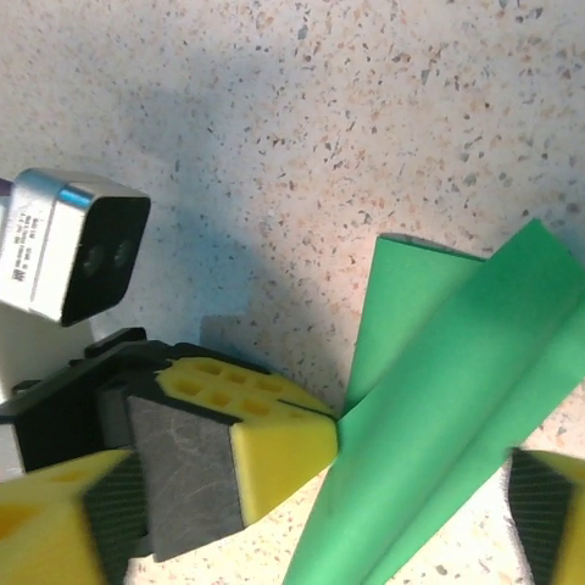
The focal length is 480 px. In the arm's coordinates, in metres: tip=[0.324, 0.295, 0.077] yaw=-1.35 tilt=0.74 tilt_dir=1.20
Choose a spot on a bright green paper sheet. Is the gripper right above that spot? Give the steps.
Bright green paper sheet: at (473, 346)
Going straight down, the gripper lands at: (434, 411)
Gap right in the picture ≈ 0.010 m
Gap up in the picture ≈ 0.019 m
Picture right, in the arm's axes = (cos(yaw), sin(yaw)) = (cos(-1.35), sin(-1.35)) = (0.219, -0.976)
Picture up, in the arm's axes = (-sin(yaw), cos(yaw)) = (0.976, 0.219)
Move = gap right × picture right + gap up × picture up = 0.010 × (0.219, -0.976) + 0.019 × (0.976, 0.219) = (0.021, -0.006) m
New position = tip + move = (0.324, 0.295) + (0.021, -0.006) = (0.345, 0.289) m
Length of the move = √(0.021² + (-0.006)²) = 0.022 m
Lined up (within 0.02 m)? 0.022 ≥ 0.02, so no
